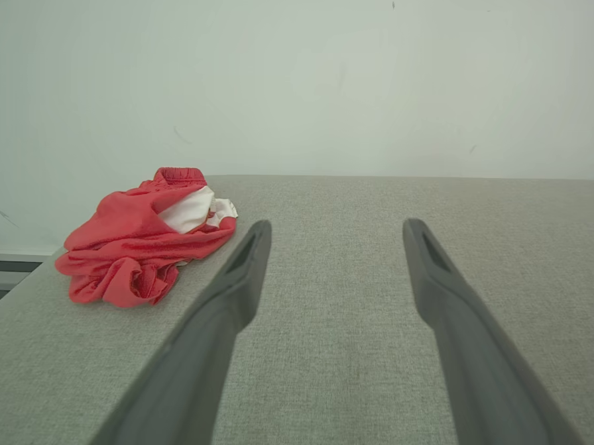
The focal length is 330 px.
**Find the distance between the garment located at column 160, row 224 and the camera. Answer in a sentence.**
The range from the camera to the garment located at column 160, row 224 is 27.5 cm.

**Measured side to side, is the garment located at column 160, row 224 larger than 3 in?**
yes

